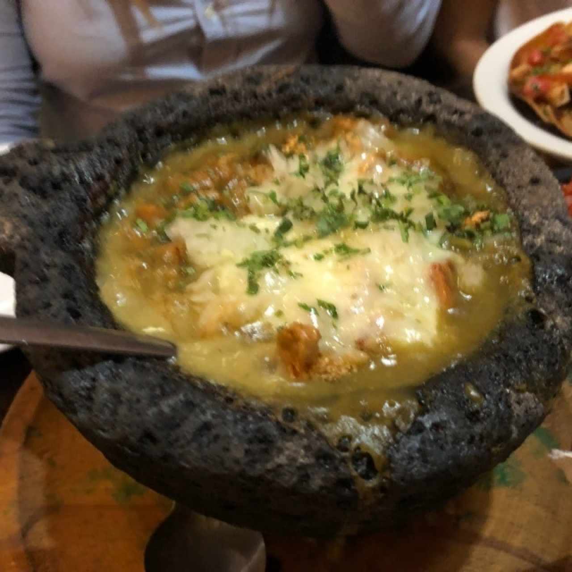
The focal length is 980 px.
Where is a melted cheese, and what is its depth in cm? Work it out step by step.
Location: (332, 279)
Opposite edges: (190, 261), (458, 256)
Apparent size = √((458 − 190)² + (261 − 256)²) = 268 px
True size ≈ 9.5 cm
Distance from the camera = focal length × true size ÷ apparent size = 980 × 9.5 ÷ 268 = 34.7 cm
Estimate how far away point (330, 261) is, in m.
0.348
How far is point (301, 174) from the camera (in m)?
0.396
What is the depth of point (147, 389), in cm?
30.6
